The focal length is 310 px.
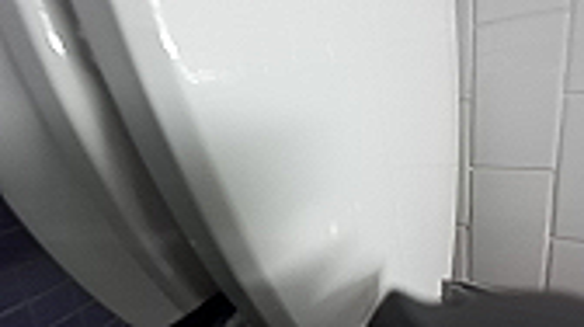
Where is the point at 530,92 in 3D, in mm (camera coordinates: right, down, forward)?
(269, -89, 343)

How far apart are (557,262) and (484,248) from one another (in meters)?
0.07

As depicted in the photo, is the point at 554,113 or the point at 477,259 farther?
the point at 477,259

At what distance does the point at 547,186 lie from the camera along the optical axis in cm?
34.6

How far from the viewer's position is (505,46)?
350 mm

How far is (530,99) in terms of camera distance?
34.4 centimetres

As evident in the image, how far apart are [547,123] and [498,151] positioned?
5.3cm

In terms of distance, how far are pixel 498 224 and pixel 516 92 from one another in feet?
0.52

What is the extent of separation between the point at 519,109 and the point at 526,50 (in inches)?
2.55

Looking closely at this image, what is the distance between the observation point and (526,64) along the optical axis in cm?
34.1

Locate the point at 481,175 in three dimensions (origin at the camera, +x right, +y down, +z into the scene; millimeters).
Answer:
(239, 4, 382)

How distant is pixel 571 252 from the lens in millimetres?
343

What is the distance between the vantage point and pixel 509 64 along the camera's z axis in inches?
13.73

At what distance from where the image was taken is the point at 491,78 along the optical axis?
35.8 centimetres

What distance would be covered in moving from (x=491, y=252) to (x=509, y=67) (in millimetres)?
222

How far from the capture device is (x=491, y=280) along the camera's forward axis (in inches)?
15.53

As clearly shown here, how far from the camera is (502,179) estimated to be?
1.212ft

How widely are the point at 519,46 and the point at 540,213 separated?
19.1cm

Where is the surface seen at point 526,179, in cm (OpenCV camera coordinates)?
(27.5, 0.8, 35.6)
